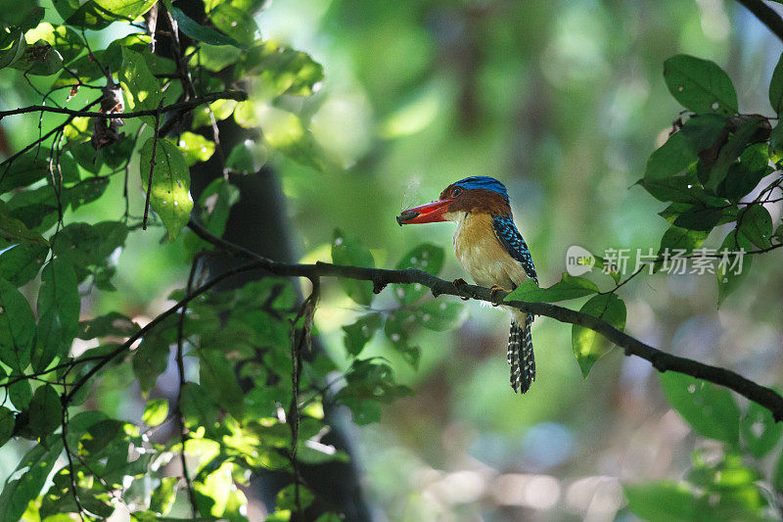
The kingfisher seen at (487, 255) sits 963 millimeters from the camera.
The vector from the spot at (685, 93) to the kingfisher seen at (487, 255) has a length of 244 millimeters.
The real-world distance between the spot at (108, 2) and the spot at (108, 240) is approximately 243 millimeters.
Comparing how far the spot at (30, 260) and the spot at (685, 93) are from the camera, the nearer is the spot at (685, 93).
